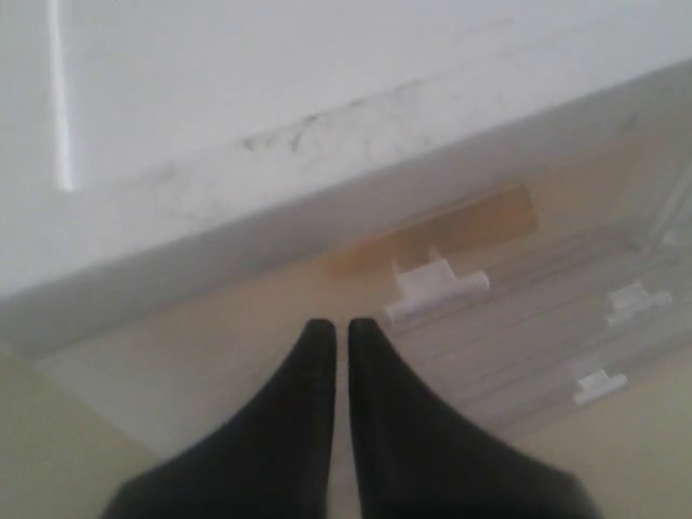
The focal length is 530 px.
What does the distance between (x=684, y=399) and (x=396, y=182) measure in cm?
28.2

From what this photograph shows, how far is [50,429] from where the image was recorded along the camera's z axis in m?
0.312

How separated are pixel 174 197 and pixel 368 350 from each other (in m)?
0.045

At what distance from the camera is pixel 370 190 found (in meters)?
0.099

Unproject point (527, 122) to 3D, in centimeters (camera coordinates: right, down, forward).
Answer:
(3.6, -2.2, 10.5)

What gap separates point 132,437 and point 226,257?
256 mm

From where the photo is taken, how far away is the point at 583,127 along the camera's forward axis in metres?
0.112

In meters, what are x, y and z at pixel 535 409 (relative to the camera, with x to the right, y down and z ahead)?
(0.103, 0.093, 0.287)

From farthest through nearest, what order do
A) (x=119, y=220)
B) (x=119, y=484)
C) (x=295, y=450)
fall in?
(x=119, y=484) → (x=119, y=220) → (x=295, y=450)

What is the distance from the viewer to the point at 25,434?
1.023 ft

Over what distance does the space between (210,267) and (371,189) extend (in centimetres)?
3.3

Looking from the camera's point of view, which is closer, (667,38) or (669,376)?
(667,38)

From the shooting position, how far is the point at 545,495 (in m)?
0.053

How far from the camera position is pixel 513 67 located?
11.5 centimetres

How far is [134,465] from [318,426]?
0.872ft

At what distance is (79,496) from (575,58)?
12.36 inches

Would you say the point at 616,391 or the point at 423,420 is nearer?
the point at 423,420

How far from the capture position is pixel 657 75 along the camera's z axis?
0.366 feet

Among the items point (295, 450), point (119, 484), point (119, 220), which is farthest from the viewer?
point (119, 484)

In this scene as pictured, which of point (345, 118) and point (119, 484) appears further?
point (119, 484)

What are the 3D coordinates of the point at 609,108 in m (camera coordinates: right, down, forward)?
(0.056, -0.027, 0.113)

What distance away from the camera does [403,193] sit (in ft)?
0.340

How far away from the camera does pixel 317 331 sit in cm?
10.9
